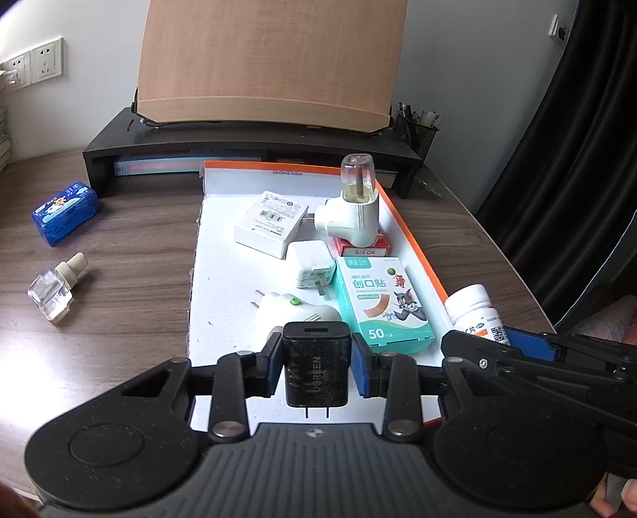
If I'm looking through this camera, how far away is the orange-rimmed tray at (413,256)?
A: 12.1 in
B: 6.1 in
A
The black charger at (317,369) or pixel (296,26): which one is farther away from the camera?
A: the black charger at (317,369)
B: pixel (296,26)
B
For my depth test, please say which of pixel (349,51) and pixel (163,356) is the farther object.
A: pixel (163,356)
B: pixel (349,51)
B
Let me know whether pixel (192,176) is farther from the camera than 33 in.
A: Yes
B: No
B
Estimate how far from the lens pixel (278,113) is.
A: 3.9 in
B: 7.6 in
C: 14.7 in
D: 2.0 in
C
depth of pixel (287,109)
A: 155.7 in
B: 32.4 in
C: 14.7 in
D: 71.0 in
C
